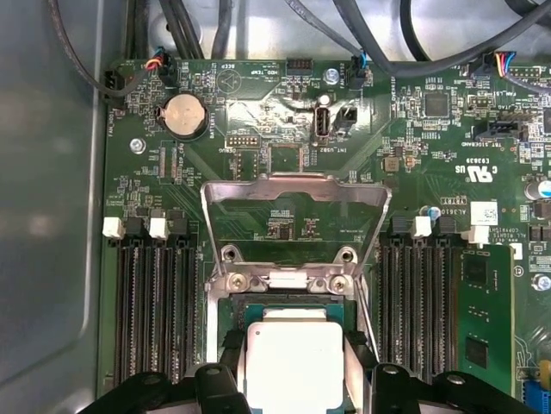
**Question:** Camera-to-pixel (22, 43) range? I need it in cm.
**Answer:** Approximately 11.6 centimeters

**Question:** Camera-to-pixel (543, 131) range? I need it in cm.
**Answer:** Approximately 16.5 centimeters

**Question:** Camera-to-pixel (457, 187) range? I need it in cm.
**Answer:** Approximately 16.4 centimeters

**Question:** Camera-to-pixel (148, 228) range? I need it in cm.
**Answer:** Approximately 15.6 centimeters

**Question:** Camera-to-pixel (336, 65) range? I need it in cm.
**Answer:** Approximately 16.8 centimeters

**Question:** Camera-to-pixel (190, 360) range? I need it in cm.
**Answer:** Approximately 16.0 centimeters

**Question:** What is the Euclidean distance between pixel (82, 299) and pixel (190, 360)? I need it in cm.
**Answer:** Approximately 5.7 centimeters

**Question:** How far are pixel (543, 131) and pixel (148, 228) from each other? I need it in cm.
**Answer:** Approximately 19.5 centimeters

